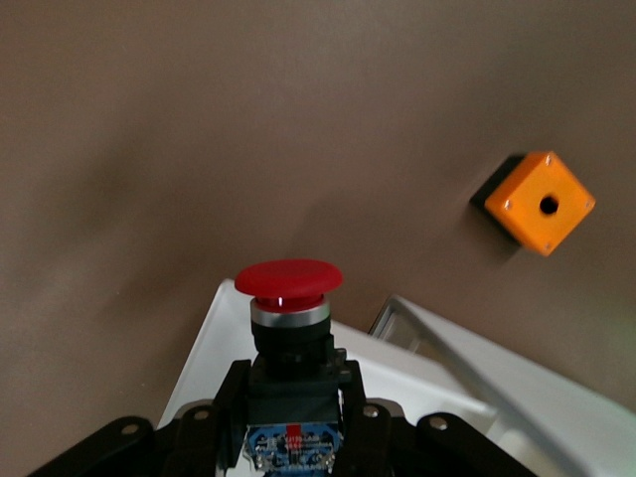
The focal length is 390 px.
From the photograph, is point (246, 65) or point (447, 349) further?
point (246, 65)

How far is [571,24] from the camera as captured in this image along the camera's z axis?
40.9 cm

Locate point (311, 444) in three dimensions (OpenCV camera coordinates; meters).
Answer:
(-0.003, 0.073, 0.136)

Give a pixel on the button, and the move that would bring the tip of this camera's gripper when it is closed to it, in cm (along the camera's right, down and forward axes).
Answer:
(288, 298), offset (0.0, -3.9, -2.8)

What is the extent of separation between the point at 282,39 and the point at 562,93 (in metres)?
0.312

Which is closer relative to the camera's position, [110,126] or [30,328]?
[110,126]

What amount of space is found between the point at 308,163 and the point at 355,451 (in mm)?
340

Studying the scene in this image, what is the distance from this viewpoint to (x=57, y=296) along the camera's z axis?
40.0 centimetres

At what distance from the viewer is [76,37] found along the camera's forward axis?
355mm

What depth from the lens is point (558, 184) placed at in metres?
0.379

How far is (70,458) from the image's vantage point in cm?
9.6

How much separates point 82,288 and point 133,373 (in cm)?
10.9

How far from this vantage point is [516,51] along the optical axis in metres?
0.407

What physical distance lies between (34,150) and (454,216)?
43.9 cm

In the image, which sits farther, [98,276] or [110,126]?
[98,276]

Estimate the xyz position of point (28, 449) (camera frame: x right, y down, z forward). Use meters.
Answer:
(-0.329, 0.236, 0.431)

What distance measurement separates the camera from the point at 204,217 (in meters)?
0.403

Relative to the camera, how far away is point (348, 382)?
138 mm
